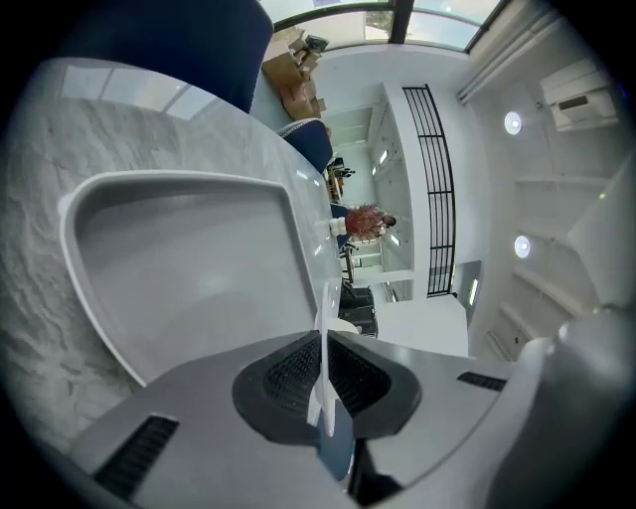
Does the surface at (x=386, y=359) appear deeper in the image than the surface at (x=409, y=326)? (Y/N) N.
Check which of the surface at (x=271, y=148) and the surface at (x=452, y=206) is farther from the camera. Answer in a sentence. The surface at (x=452, y=206) is more distant.
How much distance separates the camera from the surface at (x=433, y=250)? No need to be exact. Answer in a sentence. I'd say 3.6 metres.
Is the surface at (x=301, y=264) out past 0.4 metres from the camera? (Y/N) N.
How far would I have to move to get from the surface at (x=452, y=206) to the surface at (x=301, y=264) in a straight line? No need to be exact. Tell me briefly. Approximately 4.7 metres.
What distance is the surface at (x=403, y=159) from the camera at? No need to be exact. Tell me briefly. 3.1 metres or so.
What's the straight distance from the surface at (x=403, y=159) over to the surface at (x=271, y=148)? No need to be exact. Tell me briefly. Close to 4.2 metres.
